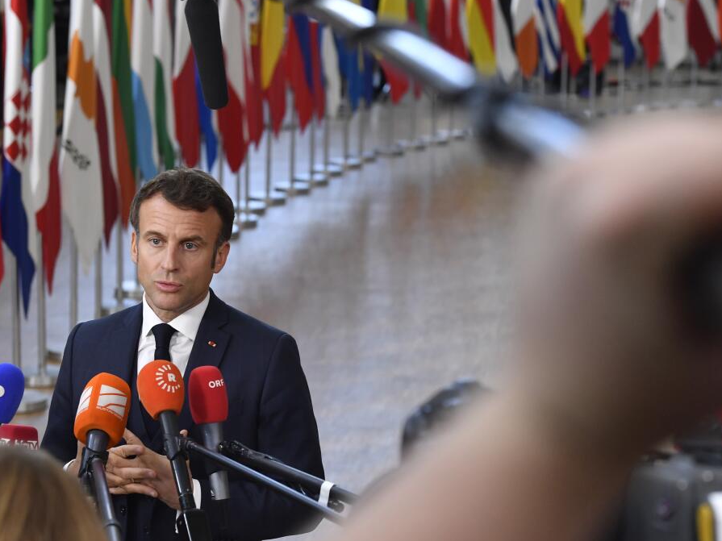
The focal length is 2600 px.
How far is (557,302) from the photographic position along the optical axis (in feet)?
2.12

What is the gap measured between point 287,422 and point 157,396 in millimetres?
1358

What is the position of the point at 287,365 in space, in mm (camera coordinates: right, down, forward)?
(-169, 219, 5968)

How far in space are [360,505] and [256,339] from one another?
16.7 ft

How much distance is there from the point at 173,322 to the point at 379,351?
31.8 ft

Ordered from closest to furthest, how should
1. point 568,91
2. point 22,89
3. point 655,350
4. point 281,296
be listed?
point 655,350
point 22,89
point 281,296
point 568,91

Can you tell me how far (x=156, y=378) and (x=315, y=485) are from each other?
33.2 inches

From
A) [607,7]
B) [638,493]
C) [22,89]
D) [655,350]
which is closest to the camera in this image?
[655,350]

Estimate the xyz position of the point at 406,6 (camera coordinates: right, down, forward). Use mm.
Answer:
(455, -2659, 26171)

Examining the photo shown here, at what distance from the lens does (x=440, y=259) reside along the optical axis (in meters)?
20.2

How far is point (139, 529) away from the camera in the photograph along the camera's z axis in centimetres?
554

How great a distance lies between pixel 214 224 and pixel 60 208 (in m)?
7.53

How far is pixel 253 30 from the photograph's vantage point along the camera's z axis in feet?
66.5

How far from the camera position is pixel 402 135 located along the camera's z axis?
3297 centimetres

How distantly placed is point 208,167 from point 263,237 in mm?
3174

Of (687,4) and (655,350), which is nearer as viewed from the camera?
(655,350)

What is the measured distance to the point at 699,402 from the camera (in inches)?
24.8

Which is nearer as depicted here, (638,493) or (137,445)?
(638,493)

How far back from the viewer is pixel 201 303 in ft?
20.1

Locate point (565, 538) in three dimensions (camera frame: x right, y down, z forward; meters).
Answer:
(0.05, 0.07, 0.68)

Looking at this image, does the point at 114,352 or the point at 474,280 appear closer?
the point at 114,352

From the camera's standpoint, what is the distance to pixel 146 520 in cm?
552

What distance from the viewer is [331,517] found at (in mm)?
3493
